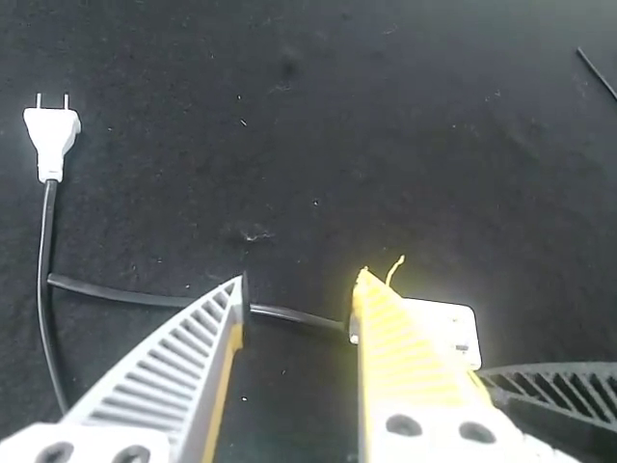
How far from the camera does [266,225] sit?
0.742 ft

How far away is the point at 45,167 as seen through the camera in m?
0.210

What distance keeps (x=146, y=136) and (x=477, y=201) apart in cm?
19.5

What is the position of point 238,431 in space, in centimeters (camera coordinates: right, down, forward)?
(-2.3, 8.0, 17.3)

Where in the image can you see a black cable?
(290,316)

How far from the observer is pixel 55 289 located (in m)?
0.188

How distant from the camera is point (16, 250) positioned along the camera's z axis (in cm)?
19.3

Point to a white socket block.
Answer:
[445, 331]

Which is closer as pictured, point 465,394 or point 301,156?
point 465,394

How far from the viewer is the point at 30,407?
164mm

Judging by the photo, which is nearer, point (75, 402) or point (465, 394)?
point (465, 394)

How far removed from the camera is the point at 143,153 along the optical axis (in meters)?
0.234

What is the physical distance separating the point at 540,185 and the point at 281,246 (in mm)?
177

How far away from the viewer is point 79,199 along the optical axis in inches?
8.39

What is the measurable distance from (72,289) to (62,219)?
0.122 ft

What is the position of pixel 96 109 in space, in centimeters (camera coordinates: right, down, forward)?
(-11.1, -6.5, 24.4)

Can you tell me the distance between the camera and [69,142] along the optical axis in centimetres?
22.2

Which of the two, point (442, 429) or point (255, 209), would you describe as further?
point (255, 209)

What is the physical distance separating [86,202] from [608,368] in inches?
8.35
